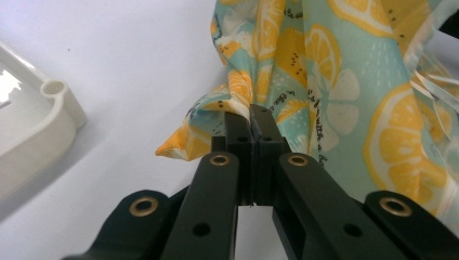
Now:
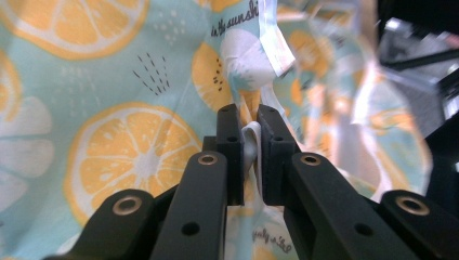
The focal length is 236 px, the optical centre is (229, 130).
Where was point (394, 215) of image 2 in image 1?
on the gripper
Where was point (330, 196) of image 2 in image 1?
on the gripper
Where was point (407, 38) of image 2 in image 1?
out of view
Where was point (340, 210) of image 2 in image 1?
on the gripper
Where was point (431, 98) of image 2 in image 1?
out of view
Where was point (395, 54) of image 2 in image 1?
out of view
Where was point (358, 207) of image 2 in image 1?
on the gripper
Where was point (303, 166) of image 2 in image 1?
on the gripper
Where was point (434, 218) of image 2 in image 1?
on the gripper
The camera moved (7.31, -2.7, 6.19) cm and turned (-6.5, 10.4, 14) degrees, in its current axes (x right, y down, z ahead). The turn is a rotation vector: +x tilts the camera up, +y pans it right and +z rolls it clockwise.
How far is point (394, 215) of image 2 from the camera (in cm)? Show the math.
Match in image 1: it moves with the camera, so can't triangulate
Depth by eye ≈ 5.5 cm
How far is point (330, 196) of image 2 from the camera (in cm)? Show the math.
Match in image 1: it moves with the camera, so can't triangulate
Depth by eye ≈ 5.7 cm
